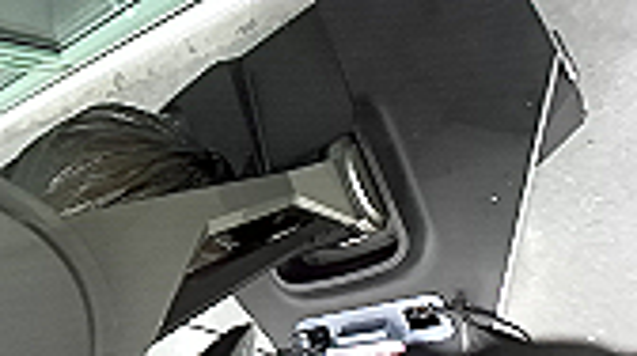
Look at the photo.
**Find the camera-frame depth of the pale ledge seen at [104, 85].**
112.2 cm

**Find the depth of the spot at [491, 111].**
40.1 cm

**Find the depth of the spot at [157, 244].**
17.5 cm

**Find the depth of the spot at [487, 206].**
40.3 cm

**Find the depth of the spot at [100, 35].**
102.9 cm

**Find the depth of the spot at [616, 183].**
57.2 cm

